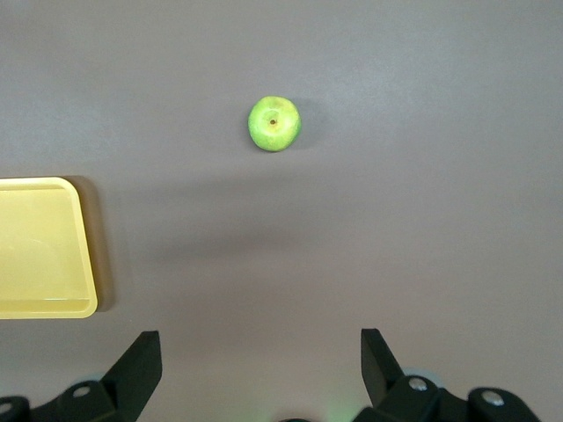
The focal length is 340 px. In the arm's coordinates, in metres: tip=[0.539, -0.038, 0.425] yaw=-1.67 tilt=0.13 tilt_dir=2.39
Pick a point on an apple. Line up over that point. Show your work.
Apple: pixel (274, 124)
Going straight down, the gripper lands at: (295, 192)
Gap right in the image ~ -0.027 m
Gap up in the image ~ 0.111 m
Image right, in the arm's axes = (cos(yaw), sin(yaw)) = (cos(-1.67), sin(-1.67)) = (-0.099, -0.995)
Image up, in the arm's axes = (-sin(yaw), cos(yaw)) = (0.995, -0.099)
Move = gap right * image right + gap up * image up = -0.027 * (-0.099, -0.995) + 0.111 * (0.995, -0.099) = (0.113, 0.016) m
Goal = tip + move = (0.539, -0.038) + (0.113, 0.016) = (0.652, -0.022) m
Distance to move = sqrt(0.113**2 + 0.016**2) = 0.114 m
Lined up to begin with (within 0.02 m)? 0.114 >= 0.02, so no
